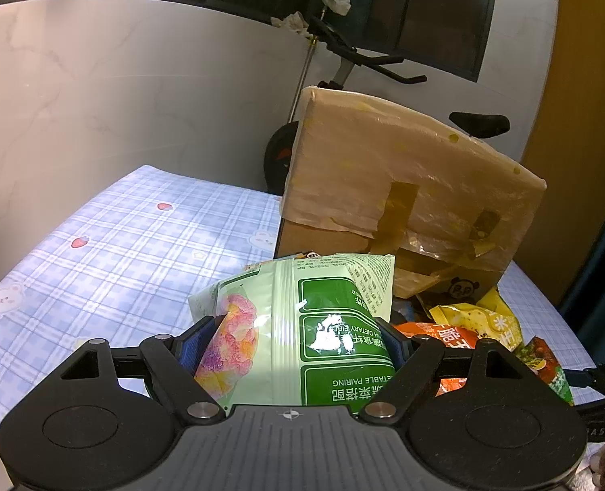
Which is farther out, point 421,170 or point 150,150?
point 150,150
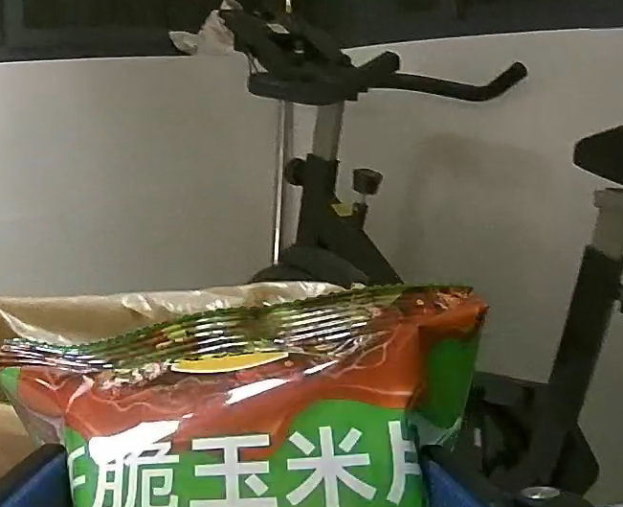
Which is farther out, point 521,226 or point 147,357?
point 521,226
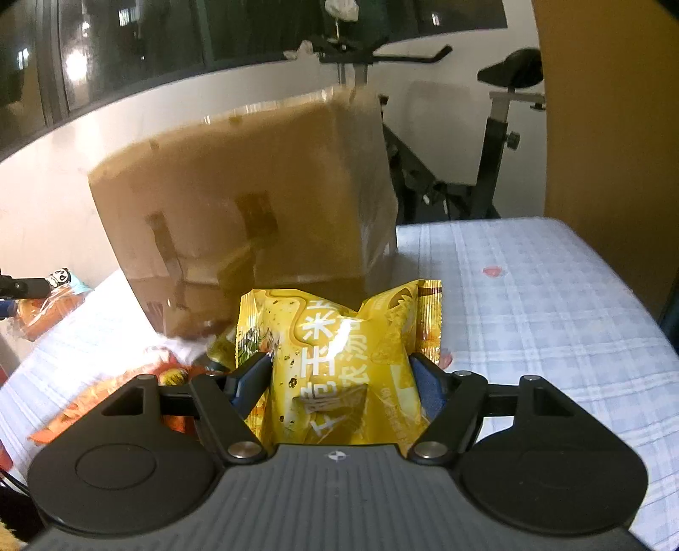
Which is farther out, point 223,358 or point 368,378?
point 223,358
